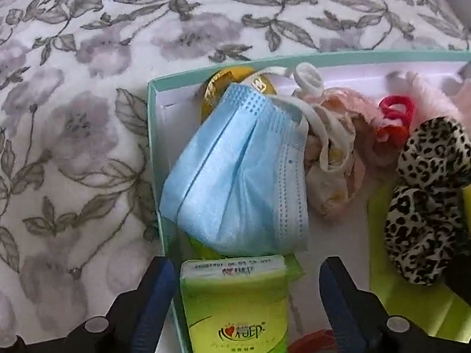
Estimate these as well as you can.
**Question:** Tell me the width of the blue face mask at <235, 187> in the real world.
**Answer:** 6.5 cm.

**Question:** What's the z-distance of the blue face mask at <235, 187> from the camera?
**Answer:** 14.9 cm.

